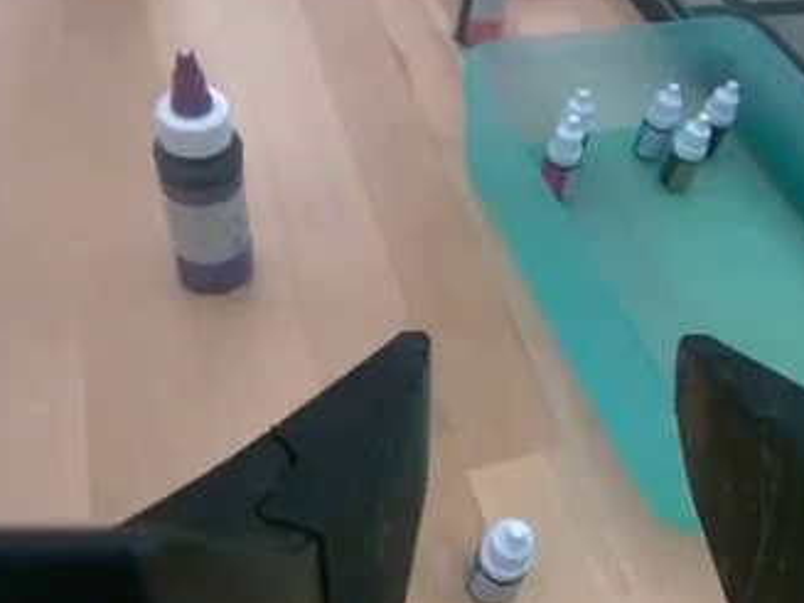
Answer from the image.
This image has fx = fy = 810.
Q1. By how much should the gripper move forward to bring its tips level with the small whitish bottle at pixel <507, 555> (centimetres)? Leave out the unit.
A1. 12.2

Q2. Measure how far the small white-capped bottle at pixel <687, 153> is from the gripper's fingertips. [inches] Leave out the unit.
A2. 13.9

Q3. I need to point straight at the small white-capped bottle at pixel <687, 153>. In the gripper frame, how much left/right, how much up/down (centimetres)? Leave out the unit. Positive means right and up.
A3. 10.3, -5.0

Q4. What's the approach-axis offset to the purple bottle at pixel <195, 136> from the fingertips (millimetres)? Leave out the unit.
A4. 203

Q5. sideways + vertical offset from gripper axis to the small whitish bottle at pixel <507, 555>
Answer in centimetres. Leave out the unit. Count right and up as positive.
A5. -0.1, -13.7

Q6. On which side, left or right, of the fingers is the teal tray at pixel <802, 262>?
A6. right

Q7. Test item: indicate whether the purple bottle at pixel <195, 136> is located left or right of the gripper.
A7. left

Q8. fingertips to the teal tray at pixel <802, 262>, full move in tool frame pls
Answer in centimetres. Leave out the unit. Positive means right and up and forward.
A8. 16.6, -10.5, 31.1

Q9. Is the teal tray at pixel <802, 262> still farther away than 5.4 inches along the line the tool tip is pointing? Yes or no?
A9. Yes.

